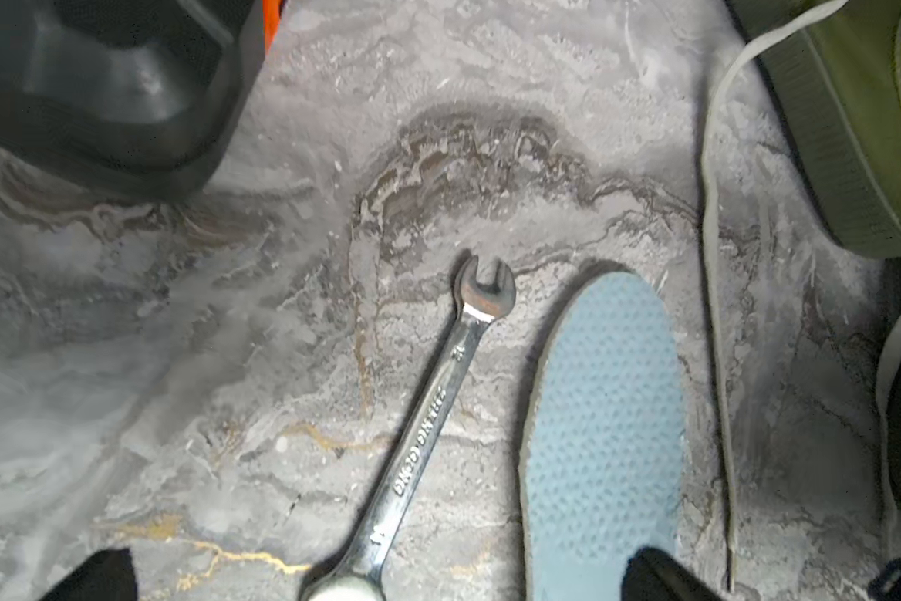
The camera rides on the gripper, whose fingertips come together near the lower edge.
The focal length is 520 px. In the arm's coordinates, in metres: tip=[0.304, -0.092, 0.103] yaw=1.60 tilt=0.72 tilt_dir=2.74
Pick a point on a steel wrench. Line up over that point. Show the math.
Steel wrench: pixel (421, 445)
Where the gripper would land: (291, 492)
Gap right in the picture ≈ 0.047 m
Gap up in the picture ≈ 0.014 m
Picture right, in the arm's axes = (cos(yaw), sin(yaw)) = (cos(1.60), sin(1.60)) = (-0.029, 1.000)
Picture up, in the arm's axes = (-sin(yaw), cos(yaw)) = (-1.000, -0.029)
Move = gap right × picture right + gap up × picture up = 0.047 × (-0.029, 1.000) + 0.014 × (-1.000, -0.029) = (-0.015, 0.047) m
Target = tip + move = (0.304, -0.092) + (-0.015, 0.047) = (0.289, -0.045) m
Length of the move = √((-0.015)² + 0.047²) = 0.049 m
Lined up to begin with (within 0.02 m)? 0.049 ≥ 0.02, so no
